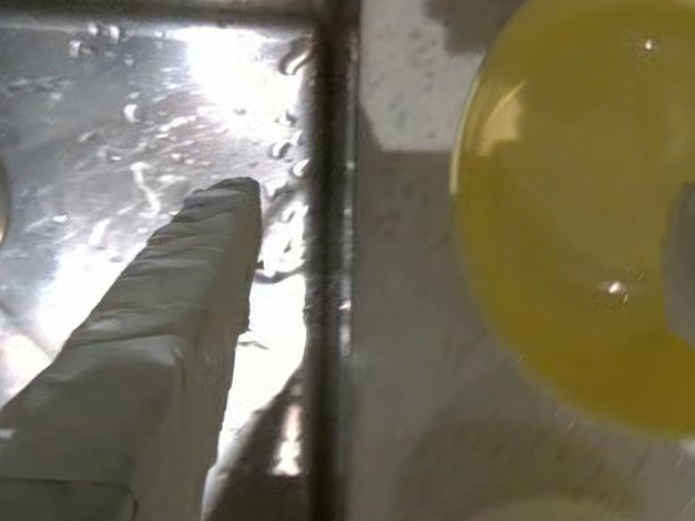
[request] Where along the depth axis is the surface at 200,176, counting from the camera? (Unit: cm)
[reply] I'd estimate 42.5 centimeters.
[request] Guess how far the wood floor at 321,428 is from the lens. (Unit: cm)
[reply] I can't spot any wood floor.
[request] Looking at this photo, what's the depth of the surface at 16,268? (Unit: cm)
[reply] The surface at 16,268 sits about 43.3 centimeters away.
